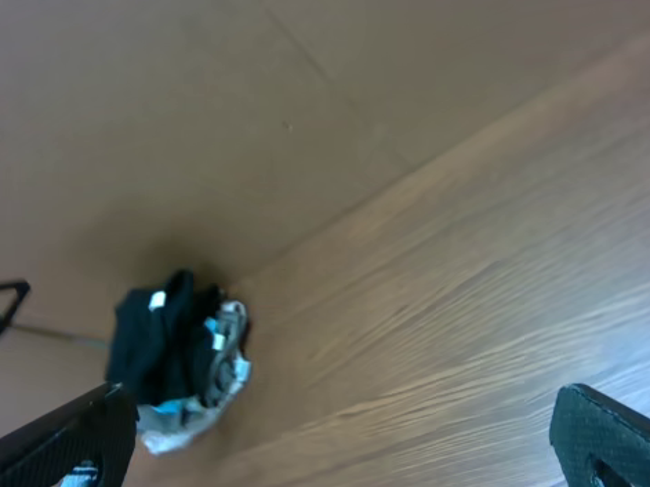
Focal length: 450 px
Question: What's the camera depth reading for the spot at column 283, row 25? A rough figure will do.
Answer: Around 59 centimetres.

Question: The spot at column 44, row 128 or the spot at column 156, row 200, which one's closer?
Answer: The spot at column 44, row 128.

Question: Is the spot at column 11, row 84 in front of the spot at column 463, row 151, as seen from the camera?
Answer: Yep.

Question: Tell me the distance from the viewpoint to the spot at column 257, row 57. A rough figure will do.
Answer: Around 61 centimetres.

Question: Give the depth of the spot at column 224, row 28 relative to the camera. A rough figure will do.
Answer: Around 58 centimetres.

